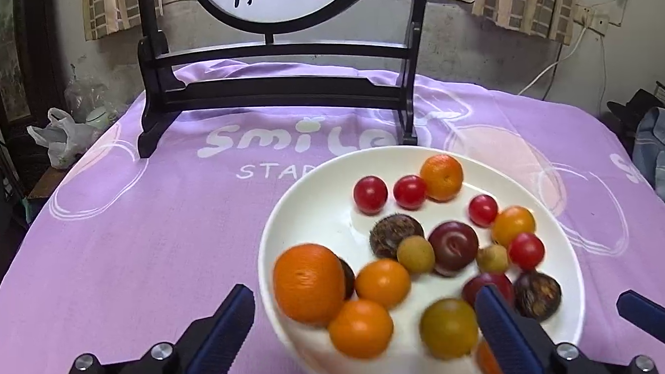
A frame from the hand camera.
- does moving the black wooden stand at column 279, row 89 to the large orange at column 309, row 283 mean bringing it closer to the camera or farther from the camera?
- closer
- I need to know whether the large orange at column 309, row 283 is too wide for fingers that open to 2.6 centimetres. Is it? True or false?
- true
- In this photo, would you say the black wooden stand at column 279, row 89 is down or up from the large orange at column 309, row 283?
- up
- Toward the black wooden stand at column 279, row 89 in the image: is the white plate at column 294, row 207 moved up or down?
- up
